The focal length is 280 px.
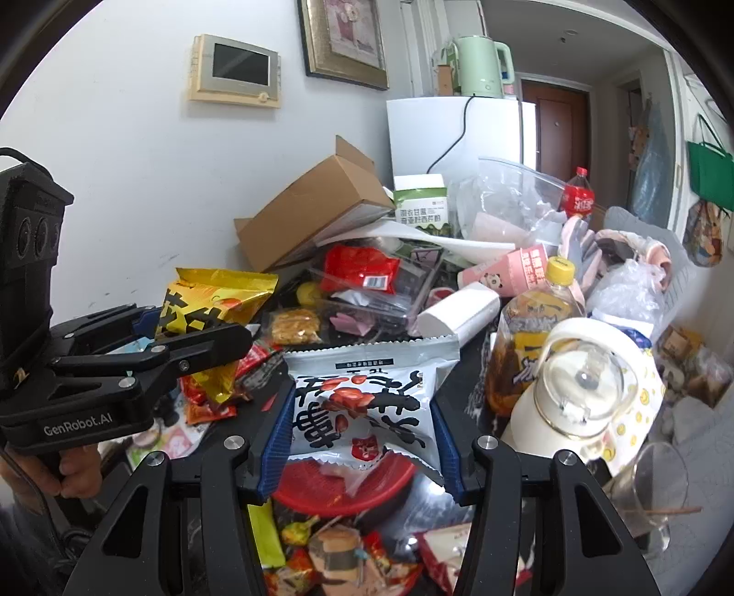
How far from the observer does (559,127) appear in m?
2.206

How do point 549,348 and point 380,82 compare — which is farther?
point 380,82

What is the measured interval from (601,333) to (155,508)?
0.231 metres

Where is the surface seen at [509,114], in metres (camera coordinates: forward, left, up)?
(0.627, -0.464, 0.618)

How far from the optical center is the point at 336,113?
0.689m

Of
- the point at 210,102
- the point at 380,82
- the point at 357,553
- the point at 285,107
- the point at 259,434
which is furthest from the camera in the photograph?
the point at 380,82

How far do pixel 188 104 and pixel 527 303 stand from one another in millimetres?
600

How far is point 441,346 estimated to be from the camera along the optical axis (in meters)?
0.102

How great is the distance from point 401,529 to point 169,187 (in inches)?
22.78

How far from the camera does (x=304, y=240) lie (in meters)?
0.435

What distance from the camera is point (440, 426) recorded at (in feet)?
0.265

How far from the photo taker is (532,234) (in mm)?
457

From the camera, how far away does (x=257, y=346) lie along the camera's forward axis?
461mm

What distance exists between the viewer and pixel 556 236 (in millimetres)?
458

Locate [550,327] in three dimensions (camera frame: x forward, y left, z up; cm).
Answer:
(22.3, -17.9, -1.3)

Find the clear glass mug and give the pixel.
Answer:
[651,486]

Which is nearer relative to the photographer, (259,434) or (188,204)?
(259,434)

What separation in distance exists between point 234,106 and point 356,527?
70.1 centimetres
